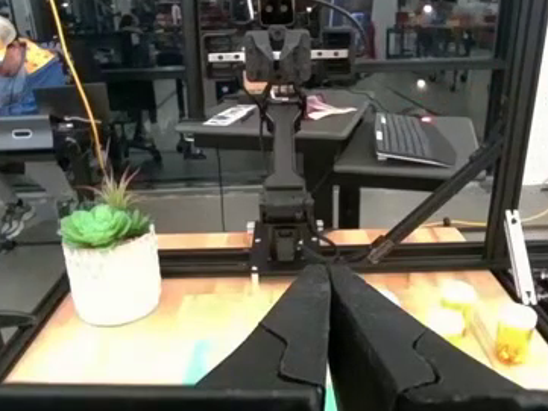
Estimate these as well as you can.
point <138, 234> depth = 0.72 meters
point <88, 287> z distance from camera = 0.70 meters
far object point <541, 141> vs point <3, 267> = point <541, 141>
